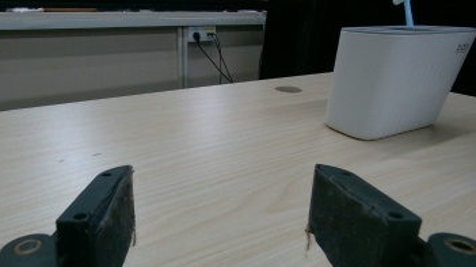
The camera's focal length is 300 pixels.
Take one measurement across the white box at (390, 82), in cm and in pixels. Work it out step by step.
Physical size ≈ 14.5 cm
Endpoints: (332, 82), (453, 82)
Size in pixels = 453 - 332 = 121 px
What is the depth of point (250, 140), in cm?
32.6
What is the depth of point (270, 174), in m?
0.26
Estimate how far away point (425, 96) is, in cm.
33.2
